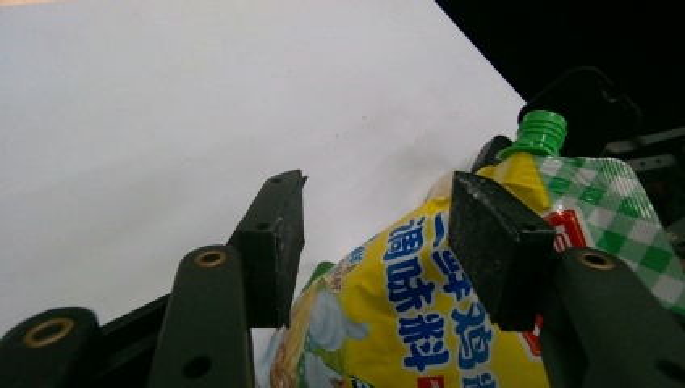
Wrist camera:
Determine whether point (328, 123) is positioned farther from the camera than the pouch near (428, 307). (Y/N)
Y

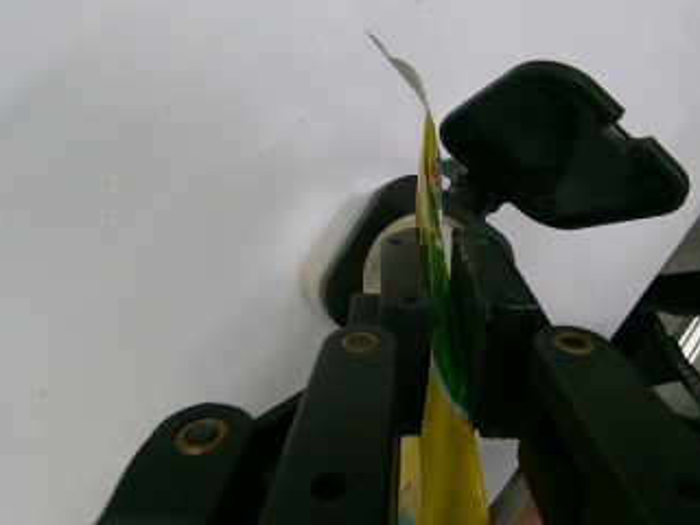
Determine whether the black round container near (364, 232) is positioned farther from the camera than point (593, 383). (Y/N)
Y

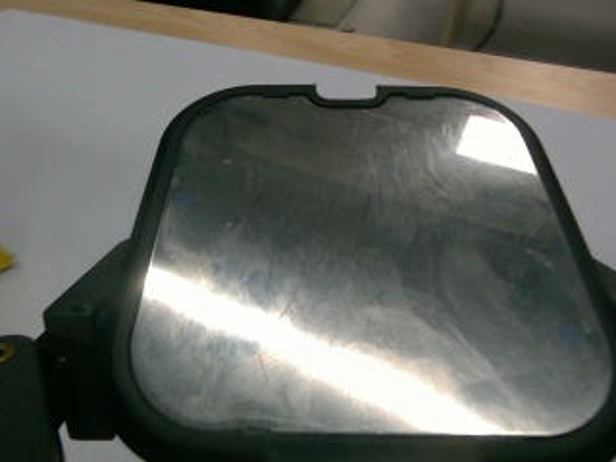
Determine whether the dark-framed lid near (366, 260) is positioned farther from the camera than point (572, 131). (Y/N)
N

